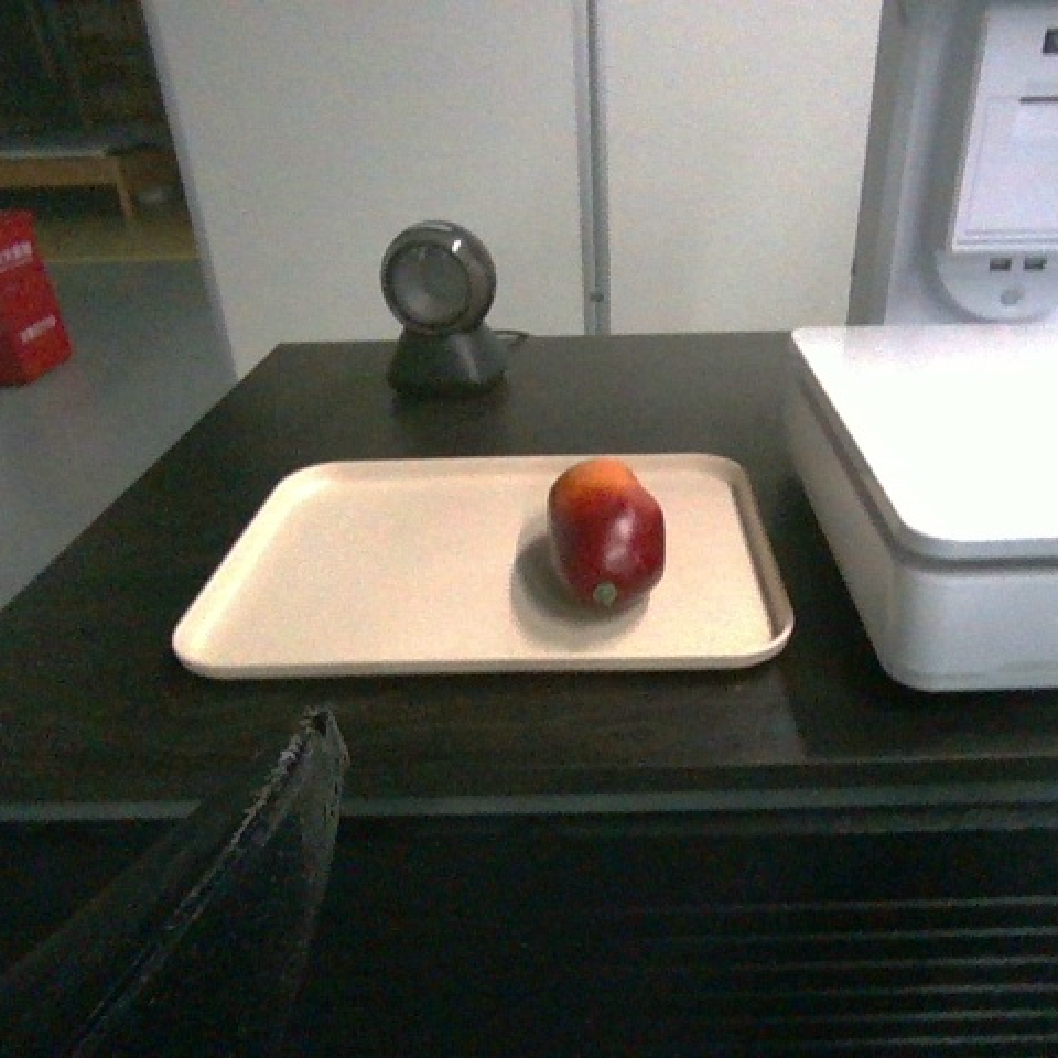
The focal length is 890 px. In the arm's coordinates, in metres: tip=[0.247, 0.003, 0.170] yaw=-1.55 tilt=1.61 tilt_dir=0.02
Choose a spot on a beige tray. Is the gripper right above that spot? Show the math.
Beige tray: at (369, 567)
Spot straight below the gripper: below the picture
Error right in the picture ≈ -0.150 m
Error up in the picture ≈ 0.359 m
Picture right, in the arm's axes = (cos(yaw), sin(yaw)) = (cos(-1.55), sin(-1.55)) = (0.021, -1.000)
Picture up, in the arm's axes = (-sin(yaw), cos(yaw)) = (1.000, 0.021)
Move = error right * picture right + error up * picture up = -0.150 * (0.021, -1.000) + 0.359 * (1.000, 0.021) = (0.356, 0.158) m
Goal = tip + move = (0.247, 0.003) + (0.356, 0.158) = (0.603, 0.161) m
Distance to move = sqrt(0.356^2 + 0.158^2) = 0.389 m
Lined up (within 0.02 m)? 0.389 >= 0.02, so no
